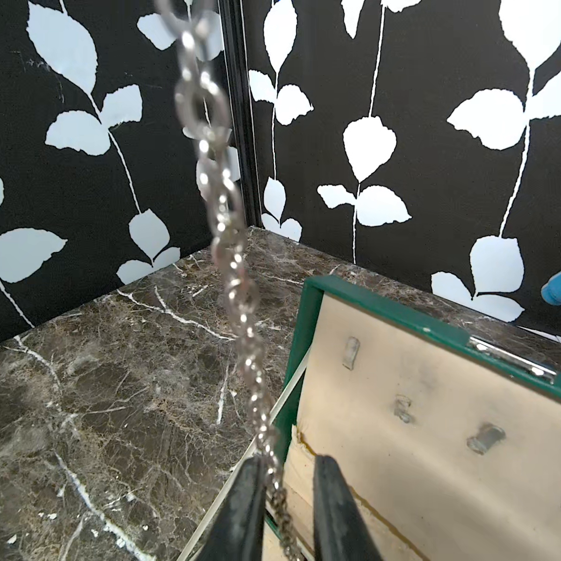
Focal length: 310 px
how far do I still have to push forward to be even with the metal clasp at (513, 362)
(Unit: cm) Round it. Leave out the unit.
4
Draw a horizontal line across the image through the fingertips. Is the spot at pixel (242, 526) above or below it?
Below
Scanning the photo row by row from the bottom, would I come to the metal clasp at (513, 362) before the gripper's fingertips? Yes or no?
No
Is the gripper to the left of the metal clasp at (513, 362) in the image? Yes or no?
Yes
